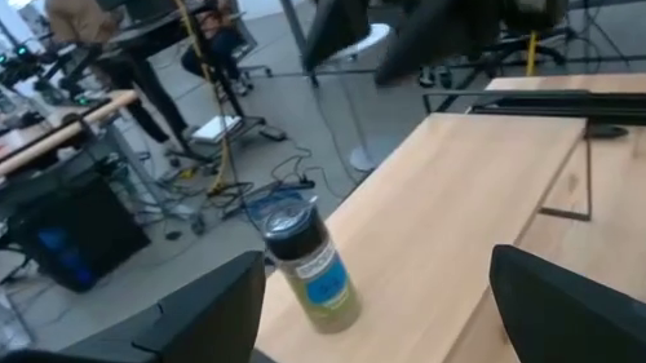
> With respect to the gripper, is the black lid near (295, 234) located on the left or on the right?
Left
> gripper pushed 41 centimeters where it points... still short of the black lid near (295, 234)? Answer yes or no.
No
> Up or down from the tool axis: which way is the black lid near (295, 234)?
Down
